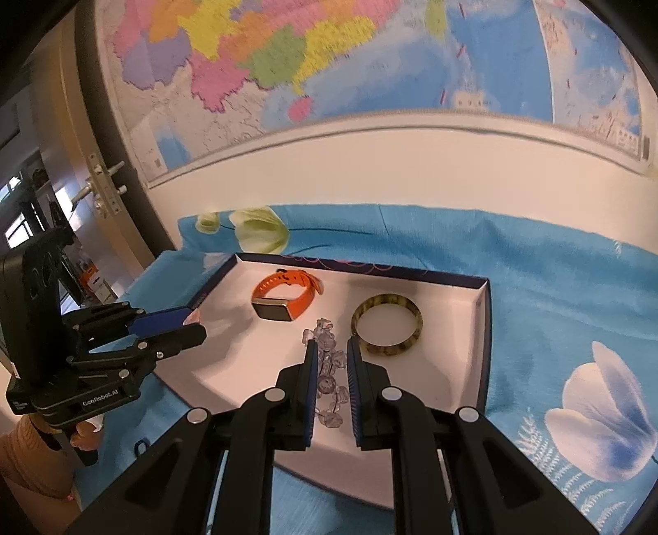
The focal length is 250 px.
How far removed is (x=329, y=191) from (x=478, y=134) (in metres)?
0.198

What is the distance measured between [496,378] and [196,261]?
0.449 m

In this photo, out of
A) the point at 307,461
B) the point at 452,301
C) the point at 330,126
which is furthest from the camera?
the point at 330,126

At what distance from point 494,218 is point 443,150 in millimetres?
91

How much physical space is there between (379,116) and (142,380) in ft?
1.007

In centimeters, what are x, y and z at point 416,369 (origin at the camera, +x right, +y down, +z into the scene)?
(6.7, 6.6, 17.9)

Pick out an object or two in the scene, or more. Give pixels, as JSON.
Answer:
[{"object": "watch band", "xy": [286, 296]}, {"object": "clear crystal bracelet", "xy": [327, 372]}, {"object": "small dark ring", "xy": [141, 445]}, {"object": "bangle", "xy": [388, 325]}, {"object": "door", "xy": [95, 172]}]

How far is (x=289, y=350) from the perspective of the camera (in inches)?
8.73

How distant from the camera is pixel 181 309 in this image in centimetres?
18.0

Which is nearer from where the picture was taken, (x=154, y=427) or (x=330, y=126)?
(x=154, y=427)

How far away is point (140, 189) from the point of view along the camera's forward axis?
510mm

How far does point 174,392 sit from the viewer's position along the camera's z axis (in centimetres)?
17.7

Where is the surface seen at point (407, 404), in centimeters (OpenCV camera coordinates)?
(2.5, 3.9, 7.2)

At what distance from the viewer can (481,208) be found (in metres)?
0.235

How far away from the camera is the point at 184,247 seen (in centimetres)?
51.9

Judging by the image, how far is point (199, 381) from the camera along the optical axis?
214mm

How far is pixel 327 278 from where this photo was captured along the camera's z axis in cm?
26.7

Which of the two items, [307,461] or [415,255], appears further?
[415,255]
